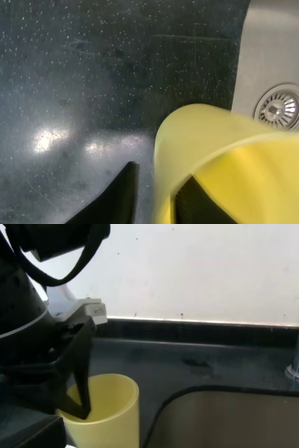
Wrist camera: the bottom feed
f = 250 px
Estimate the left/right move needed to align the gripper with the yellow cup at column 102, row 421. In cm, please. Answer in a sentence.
With respect to the gripper tips, the lateral displacement of the yellow cup at column 102, row 421 is 7.4 cm to the left.

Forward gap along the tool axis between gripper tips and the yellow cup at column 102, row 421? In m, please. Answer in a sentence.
Measured along the approach axis, the fingertips are short of the yellow cup at column 102, row 421 by 0.088 m.

